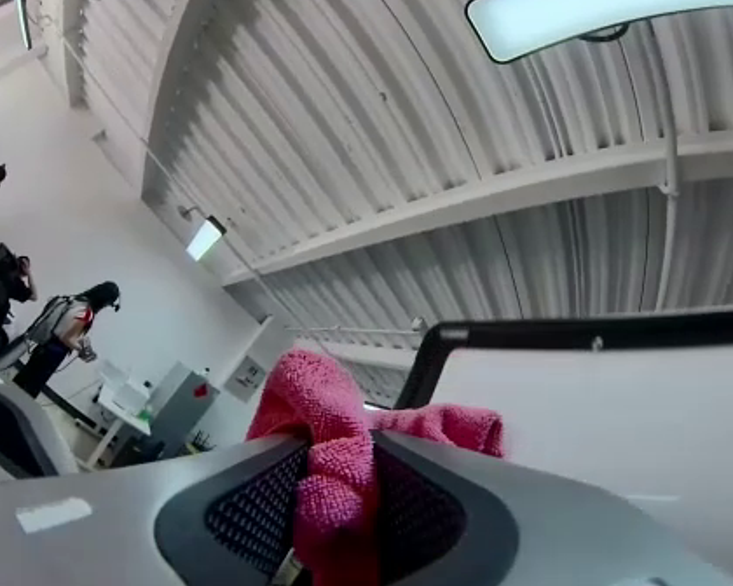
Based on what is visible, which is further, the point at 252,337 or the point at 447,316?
the point at 252,337

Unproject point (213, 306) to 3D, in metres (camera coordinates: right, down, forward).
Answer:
(-2.176, 0.183, 3.422)

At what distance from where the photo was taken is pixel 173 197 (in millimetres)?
2737

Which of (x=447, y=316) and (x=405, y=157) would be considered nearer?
(x=405, y=157)

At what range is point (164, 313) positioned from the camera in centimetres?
296.5

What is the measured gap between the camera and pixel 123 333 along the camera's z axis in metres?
2.55

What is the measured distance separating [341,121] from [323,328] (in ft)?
8.17

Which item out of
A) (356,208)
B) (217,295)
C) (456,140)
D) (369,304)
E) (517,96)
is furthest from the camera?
(217,295)

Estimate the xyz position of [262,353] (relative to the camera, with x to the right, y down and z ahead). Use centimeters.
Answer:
(-146.9, 85.8, 352.8)

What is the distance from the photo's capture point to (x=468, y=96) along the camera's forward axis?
96.2 centimetres

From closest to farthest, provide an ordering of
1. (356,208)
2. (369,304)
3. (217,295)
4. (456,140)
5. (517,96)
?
(517,96) < (456,140) < (356,208) < (369,304) < (217,295)

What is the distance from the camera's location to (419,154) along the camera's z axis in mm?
1274

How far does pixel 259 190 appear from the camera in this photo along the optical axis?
2.02 metres

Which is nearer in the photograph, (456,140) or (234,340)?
(456,140)

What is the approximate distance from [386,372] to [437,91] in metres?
2.76

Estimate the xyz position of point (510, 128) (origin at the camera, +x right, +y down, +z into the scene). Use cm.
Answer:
(63.1, -70.9, 97.8)

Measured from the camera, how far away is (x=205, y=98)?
1.50m

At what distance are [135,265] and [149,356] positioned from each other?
48.52 inches

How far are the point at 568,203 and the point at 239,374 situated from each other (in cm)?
378.0

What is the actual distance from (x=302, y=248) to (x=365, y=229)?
738 millimetres

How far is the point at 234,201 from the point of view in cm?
227.6

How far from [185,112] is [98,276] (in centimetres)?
246.5

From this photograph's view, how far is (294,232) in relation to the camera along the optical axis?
2233 mm
